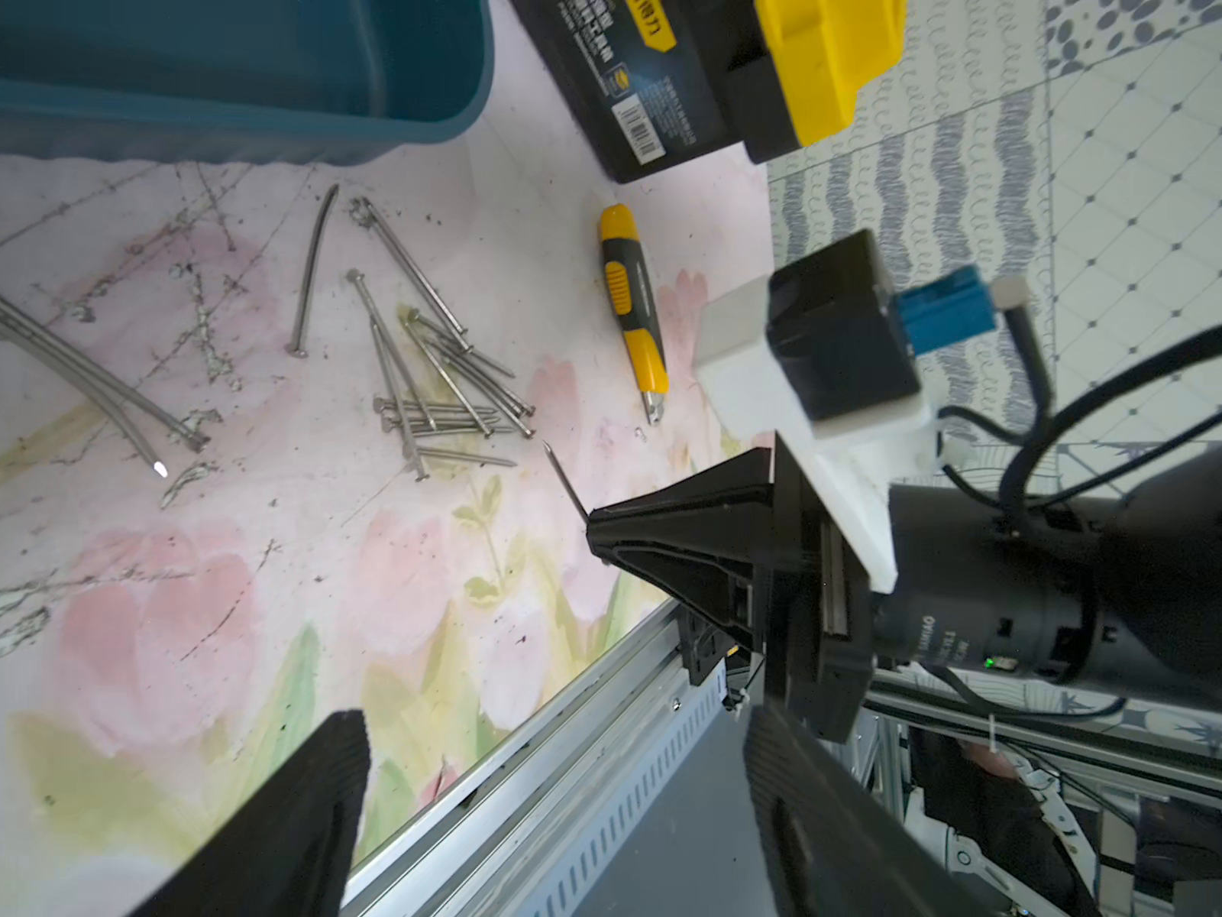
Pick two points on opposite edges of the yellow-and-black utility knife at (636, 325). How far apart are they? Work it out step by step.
Actual span: about 15.4 cm
Edges: (610, 207), (658, 420)
Span in the image = sqrt((658 - 610)^2 + (420 - 207)^2) = 218 px
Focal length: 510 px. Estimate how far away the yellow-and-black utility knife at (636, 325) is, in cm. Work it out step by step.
Depth = focal length * actual span / span in the image = 510 * 15.4 / 218 = 36.0 cm
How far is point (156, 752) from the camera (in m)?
0.18
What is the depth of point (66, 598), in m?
0.16
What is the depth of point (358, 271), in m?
0.23
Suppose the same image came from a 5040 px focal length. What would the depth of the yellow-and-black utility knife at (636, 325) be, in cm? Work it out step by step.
Depth = focal length * actual span / span in the image = 5040 * 15.4 / 218 = 356.0 cm
